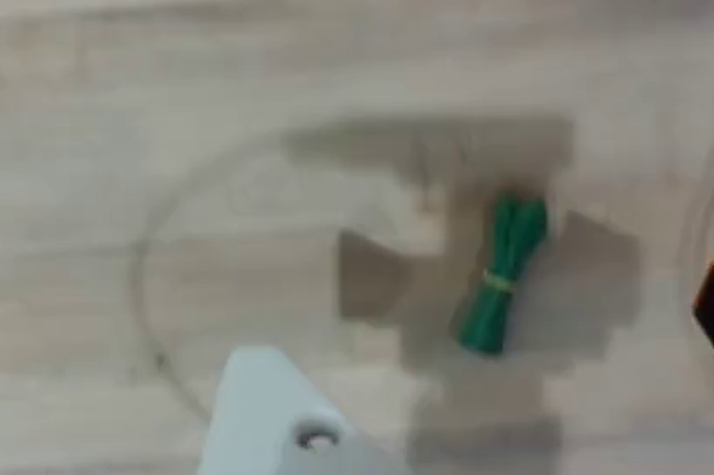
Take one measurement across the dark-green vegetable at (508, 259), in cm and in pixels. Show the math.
Actual size ≈ 10.8 cm
Endpoints: (482, 354), (527, 192)
Size in the image = sqrt((527 - 482)^2 + (354 - 192)^2) = 168 px
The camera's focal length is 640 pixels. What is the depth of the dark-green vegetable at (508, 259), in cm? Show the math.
Depth = focal length * actual size / size in the image = 640 * 10.8 / 168 = 41.1 cm
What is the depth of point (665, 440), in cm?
41.2
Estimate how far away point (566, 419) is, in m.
0.41
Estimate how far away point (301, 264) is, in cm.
41.3
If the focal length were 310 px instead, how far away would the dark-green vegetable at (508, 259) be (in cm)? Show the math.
Depth = focal length * actual size / size in the image = 310 * 10.8 / 168 = 19.9 cm
